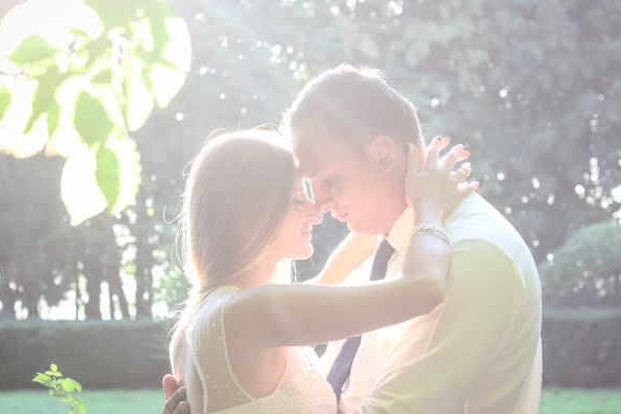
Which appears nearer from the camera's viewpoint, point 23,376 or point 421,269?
point 421,269

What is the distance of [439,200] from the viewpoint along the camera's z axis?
113 inches

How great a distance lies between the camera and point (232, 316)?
257cm

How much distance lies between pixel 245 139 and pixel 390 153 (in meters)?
0.48

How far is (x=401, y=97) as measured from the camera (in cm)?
323

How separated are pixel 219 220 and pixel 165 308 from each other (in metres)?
14.3

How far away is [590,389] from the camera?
1606 centimetres

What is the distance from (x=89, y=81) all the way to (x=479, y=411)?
1328mm

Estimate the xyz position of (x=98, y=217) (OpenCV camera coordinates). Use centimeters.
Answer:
(-456, 23, 2229)

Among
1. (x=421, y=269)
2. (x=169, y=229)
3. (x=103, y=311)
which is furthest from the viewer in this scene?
(x=103, y=311)

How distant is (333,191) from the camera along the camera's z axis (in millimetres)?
3109

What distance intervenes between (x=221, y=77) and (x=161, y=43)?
2059cm

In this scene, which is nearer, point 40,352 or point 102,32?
point 102,32

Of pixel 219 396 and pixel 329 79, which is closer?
pixel 219 396

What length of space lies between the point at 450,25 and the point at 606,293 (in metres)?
8.22

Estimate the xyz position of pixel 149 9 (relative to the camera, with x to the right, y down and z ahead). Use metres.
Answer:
(-0.32, -0.39, 2.03)

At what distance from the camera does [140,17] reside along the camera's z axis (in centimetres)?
205

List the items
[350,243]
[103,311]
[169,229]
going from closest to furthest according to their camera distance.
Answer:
[350,243], [169,229], [103,311]

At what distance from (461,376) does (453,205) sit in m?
0.58

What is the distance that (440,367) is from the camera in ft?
8.28

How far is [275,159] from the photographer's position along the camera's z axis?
2.85 m

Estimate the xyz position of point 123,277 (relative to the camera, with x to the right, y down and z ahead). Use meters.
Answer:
(-5.11, 1.93, 28.29)

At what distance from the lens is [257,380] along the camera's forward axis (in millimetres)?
2631
